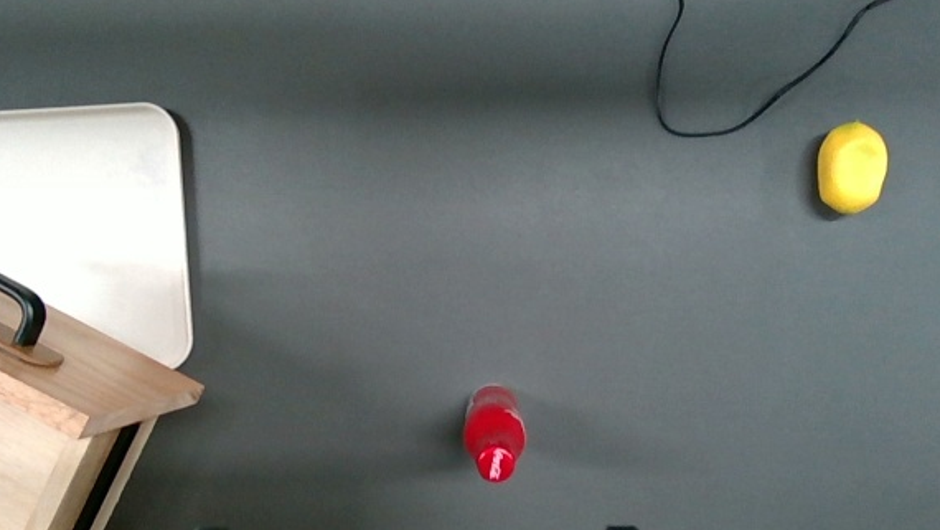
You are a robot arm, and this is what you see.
### Making a two-panel strip of the lemon and the red bottle at x=493, y=435 arranged as they are in the photo, which panel goes on the left, the red bottle at x=493, y=435 or the lemon?
the red bottle

### If a gradient fades the image to black at its top edge, which of the lemon or the red bottle at x=493, y=435 would be dimmed more?
the lemon

### Treating the image as a 2D array with row 0 at the bottom, is the lemon in a lower-numbered row than the handle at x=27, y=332?
no

### Which word wrongly describes where the red bottle at x=493, y=435 is relative to the handle, left or right?
left

### If fog creeps into the image from the bottom edge, which of the handle or the red bottle at x=493, y=435 is swallowed first?
the red bottle

### If the handle were nudged slightly to the left in the image, would the gap between it and the lemon in the photo shrink?
no

